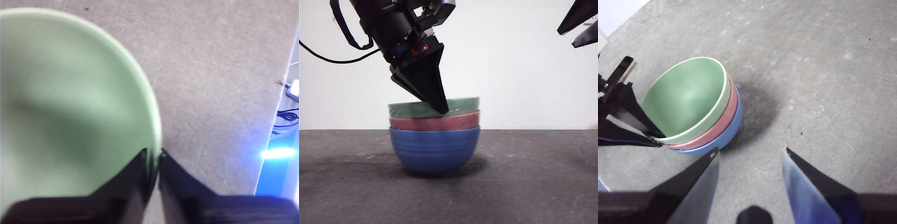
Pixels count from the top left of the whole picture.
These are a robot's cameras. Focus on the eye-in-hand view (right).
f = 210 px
Estimate how much forward motion is left before the fingertips draw level with the red bowl at (732, 108). I need it in millimeters. No need to be exact.
About 170 millimeters
Is the closest approach of the TCP's axis to the red bowl at (732, 108) within 32 millimeters?
No
